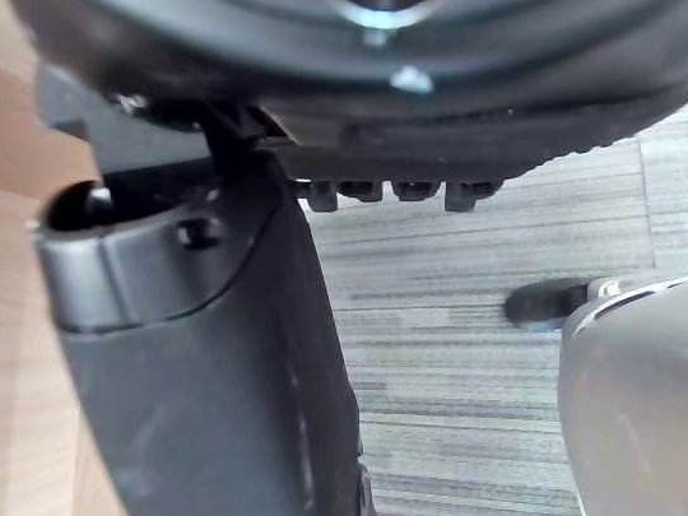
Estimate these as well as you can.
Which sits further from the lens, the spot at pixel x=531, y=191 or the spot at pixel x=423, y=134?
Looks like the spot at pixel x=531, y=191.
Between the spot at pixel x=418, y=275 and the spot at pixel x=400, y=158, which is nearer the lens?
The spot at pixel x=400, y=158.
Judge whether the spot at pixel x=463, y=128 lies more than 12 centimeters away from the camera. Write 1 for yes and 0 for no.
0
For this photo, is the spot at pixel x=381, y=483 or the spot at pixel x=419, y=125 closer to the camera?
Looks like the spot at pixel x=419, y=125.
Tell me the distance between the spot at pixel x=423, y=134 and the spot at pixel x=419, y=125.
It comes to 0.3 centimeters.
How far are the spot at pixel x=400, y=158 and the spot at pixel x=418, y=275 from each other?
~52.0 centimeters
